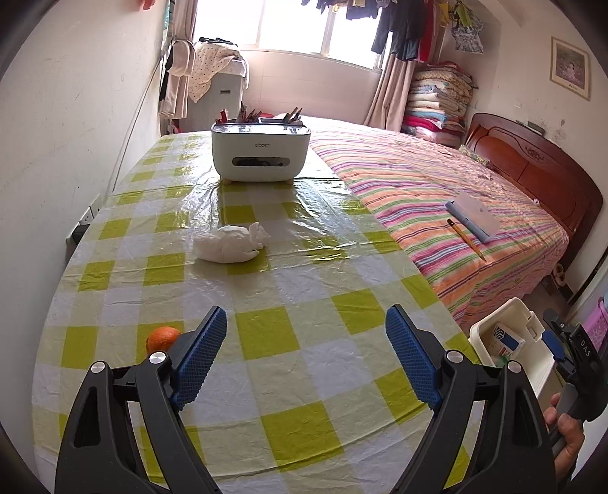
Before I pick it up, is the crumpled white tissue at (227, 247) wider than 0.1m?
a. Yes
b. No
b.
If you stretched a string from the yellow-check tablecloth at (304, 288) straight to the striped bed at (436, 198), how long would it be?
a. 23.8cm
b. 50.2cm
b.
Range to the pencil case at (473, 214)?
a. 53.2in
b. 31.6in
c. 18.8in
c.
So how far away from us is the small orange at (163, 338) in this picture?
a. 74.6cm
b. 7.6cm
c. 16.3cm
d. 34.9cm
c.
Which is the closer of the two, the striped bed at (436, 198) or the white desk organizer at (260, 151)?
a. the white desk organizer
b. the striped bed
a.
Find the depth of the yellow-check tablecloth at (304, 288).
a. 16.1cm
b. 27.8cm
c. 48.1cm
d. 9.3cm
b.
